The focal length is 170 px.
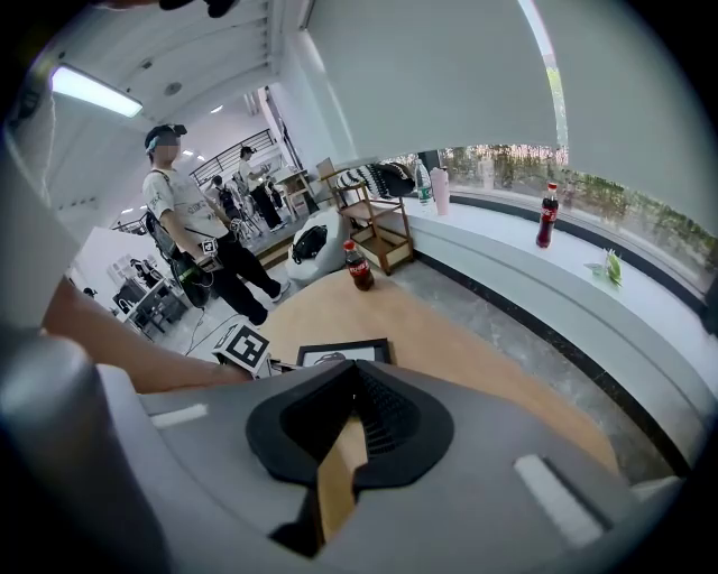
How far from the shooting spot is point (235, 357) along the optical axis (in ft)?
0.674

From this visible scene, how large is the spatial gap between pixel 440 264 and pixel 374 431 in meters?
1.167

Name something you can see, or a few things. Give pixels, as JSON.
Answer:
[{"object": "slatted wooden rack", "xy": [379, 223]}, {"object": "pale shirt", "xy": [185, 219]}]

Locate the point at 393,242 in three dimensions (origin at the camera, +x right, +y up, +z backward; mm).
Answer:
(315, 363, -1516)

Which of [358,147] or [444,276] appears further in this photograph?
[358,147]

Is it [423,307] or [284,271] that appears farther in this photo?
[284,271]

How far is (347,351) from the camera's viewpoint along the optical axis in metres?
0.368

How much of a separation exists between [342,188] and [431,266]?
83.5 centimetres

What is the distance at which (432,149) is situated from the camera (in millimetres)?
825

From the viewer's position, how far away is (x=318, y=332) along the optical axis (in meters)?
0.453

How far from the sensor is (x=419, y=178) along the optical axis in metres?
0.884

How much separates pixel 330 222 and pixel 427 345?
59.45 inches

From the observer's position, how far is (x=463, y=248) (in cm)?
81.0

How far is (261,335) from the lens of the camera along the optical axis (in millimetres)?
251

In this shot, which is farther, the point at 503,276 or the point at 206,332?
the point at 206,332

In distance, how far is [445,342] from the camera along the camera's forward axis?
1.034 ft

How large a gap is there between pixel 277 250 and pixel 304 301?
7.613 ft

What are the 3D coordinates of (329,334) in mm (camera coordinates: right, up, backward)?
(-78, -139, -434)
